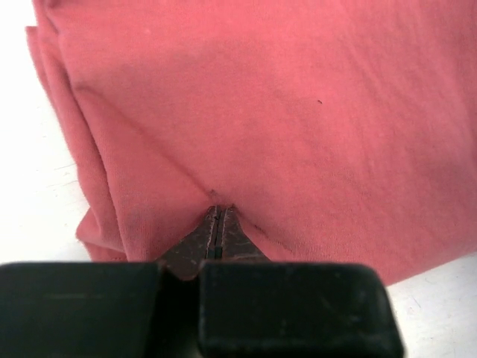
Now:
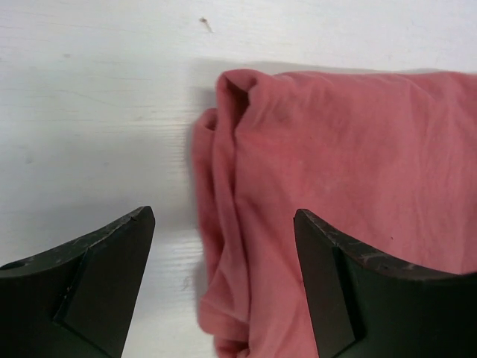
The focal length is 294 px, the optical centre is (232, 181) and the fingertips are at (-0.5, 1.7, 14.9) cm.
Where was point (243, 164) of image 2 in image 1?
[66, 47]
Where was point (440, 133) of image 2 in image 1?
out of view
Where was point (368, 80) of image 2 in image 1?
out of view
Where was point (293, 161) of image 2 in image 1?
[134, 31]
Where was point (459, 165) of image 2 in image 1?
out of view
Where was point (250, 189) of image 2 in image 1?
[84, 74]
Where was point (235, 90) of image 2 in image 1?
out of view
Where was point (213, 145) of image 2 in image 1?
[38, 40]
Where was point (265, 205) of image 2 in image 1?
[107, 89]
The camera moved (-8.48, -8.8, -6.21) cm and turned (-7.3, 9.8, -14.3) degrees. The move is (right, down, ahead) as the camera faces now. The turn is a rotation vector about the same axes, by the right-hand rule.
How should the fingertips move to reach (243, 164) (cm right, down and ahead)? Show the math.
Match in image 1: (66, 47)
Lens distortion: small
Corrected for the turn = (66, 47) rotated by (7.3, -9.8, 14.3) degrees = (28, -74)
Parallax in y = -74 - 164 = -238 px
Pixels from centre = -74 - 181 = -255 px
Depth = (focal length × move down - pixels from centre × move ahead) / parallax = (294 × (-8.8) - (-255) × (-6.21)) / (-238) = (-2587.2 - 1583.55) / (-238) = -4170.75 / (-238) = 17.5 cm
Right of the camera = (x - centre x) × depth / focal length = (243 - 232) × 17.5 / 294 = 0.7 cm
Down from the camera = (y - centre y) × depth / focal length = (164 - 181) × 17.5 / 294 = -1.0 cm
Offset = (right, down, depth) - fingertips = (0.7, -1.0, 17.5) - (-0.5, 1.7, 14.9) = (1.2, -2.7, 2.6) cm
Between the fingers? no
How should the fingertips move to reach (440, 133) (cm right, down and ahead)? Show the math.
Match in image 1: out of view, so can't triangulate
Depth ≈ 21.8 cm
Right of the camera ≈ 15.6 cm
Down from the camera ≈ -3.6 cm
Offset = (right, down, depth) - fingertips = (15.6, -3.6, 21.8) - (-0.5, 1.7, 14.9) = (16.1, -5.3, 6.9) cm
Between the fingers? no
